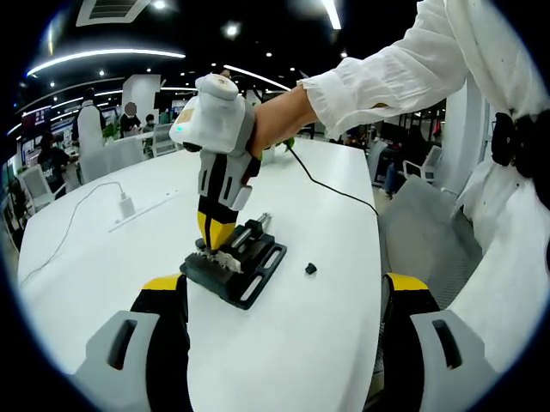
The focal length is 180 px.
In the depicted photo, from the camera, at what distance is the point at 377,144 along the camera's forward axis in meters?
2.883

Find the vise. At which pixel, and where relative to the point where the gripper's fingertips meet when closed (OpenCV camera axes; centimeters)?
(236, 267), offset (-6.7, 3.5, 12.1)

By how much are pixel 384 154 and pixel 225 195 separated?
3192 mm

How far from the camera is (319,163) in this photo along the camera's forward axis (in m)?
0.980

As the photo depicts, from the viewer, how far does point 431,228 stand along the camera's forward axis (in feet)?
0.867

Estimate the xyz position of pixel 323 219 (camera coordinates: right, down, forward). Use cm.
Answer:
(10.5, 4.7, 45.3)

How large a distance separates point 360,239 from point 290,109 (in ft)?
1.048

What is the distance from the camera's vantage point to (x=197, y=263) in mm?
226

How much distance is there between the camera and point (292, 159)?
1008mm

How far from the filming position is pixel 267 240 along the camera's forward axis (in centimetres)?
32.5

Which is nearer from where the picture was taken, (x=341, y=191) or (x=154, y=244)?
(x=154, y=244)

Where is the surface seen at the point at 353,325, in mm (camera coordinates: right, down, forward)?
(99, 174, 195)

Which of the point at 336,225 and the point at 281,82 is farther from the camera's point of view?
the point at 281,82

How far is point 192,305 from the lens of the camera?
0.204 m

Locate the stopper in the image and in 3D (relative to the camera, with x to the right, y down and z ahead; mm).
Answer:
(311,269), at (49, 114, 285)

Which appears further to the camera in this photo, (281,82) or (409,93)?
(281,82)

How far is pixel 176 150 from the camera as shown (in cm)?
292.4

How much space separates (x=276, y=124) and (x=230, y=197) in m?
0.098

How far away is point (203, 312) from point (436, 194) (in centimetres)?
48.7
